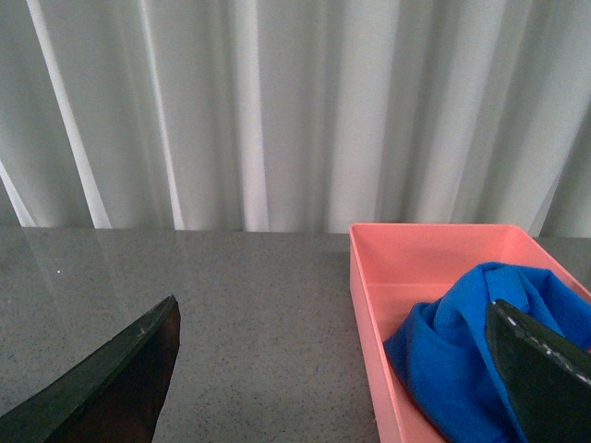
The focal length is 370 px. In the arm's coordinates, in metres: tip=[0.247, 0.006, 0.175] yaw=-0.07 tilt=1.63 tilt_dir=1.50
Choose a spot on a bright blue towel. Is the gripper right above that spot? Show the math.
Bright blue towel: pixel (438, 351)
Going straight down, the gripper lands: below the image
Gap right in the image ≈ 0.134 m
Gap up in the image ≈ 0.201 m
Image right, in the arm's axes = (cos(yaw), sin(yaw)) = (cos(-0.07), sin(-0.07)) = (0.998, -0.070)
Image up, in the arm's axes = (-sin(yaw), cos(yaw)) = (0.070, 0.998)
Move = gap right × image right + gap up × image up = 0.134 × (0.998, -0.070) + 0.201 × (0.070, 0.998) = (0.148, 0.191) m
Target = tip + move = (0.247, 0.006) + (0.148, 0.191) = (0.395, 0.197) m
Length of the move = √(0.148² + 0.191²) = 0.242 m
Lined up (within 0.02 m)? 0.242 ≥ 0.02, so no
